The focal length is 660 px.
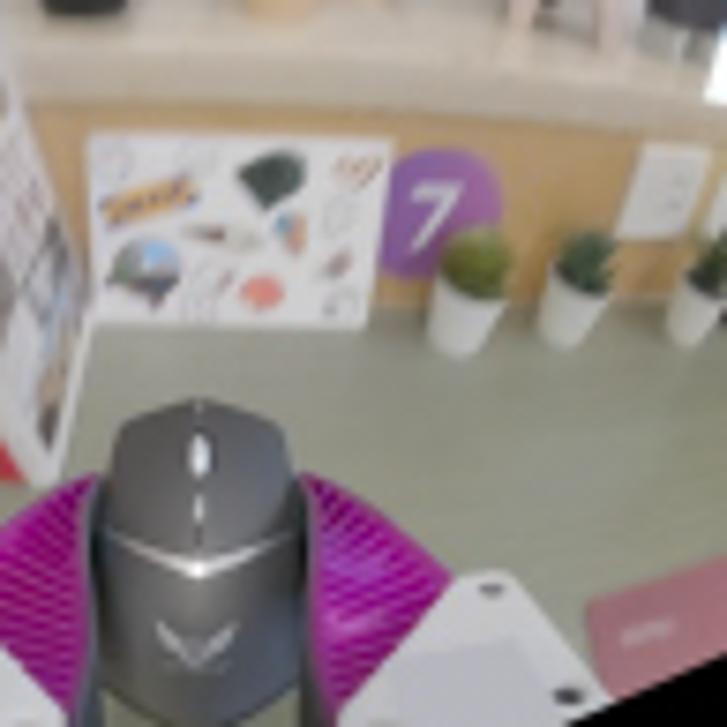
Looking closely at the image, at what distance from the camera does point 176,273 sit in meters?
0.46

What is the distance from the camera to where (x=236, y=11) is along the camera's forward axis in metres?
0.43

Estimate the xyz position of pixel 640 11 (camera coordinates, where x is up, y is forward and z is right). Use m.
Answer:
(0.338, 0.575, 0.319)

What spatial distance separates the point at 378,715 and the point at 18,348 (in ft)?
1.05

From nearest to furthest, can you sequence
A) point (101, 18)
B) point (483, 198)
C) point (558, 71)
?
1. point (101, 18)
2. point (558, 71)
3. point (483, 198)

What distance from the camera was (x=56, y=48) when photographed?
0.35m

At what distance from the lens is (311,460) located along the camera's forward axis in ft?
1.40

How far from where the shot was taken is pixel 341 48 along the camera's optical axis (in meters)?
0.39

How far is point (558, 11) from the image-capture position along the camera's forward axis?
586 mm

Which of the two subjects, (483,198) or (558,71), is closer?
(558,71)

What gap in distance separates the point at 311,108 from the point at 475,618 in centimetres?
38.1

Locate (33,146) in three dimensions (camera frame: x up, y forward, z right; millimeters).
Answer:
(140, 375, -214)

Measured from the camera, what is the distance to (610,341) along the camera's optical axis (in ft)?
1.87

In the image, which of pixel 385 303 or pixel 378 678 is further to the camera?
pixel 385 303

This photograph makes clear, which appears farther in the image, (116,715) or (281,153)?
(281,153)

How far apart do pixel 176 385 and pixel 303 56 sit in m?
0.24

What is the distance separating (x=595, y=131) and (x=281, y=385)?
0.31 meters

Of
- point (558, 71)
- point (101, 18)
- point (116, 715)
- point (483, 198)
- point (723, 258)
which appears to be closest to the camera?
point (116, 715)

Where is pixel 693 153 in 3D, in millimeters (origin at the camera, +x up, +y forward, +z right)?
(162, 509, 306)

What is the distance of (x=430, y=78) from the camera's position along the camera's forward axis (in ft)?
1.37

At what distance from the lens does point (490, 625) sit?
0.331 feet

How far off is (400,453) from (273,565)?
1.035ft

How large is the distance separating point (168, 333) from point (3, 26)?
0.858 feet
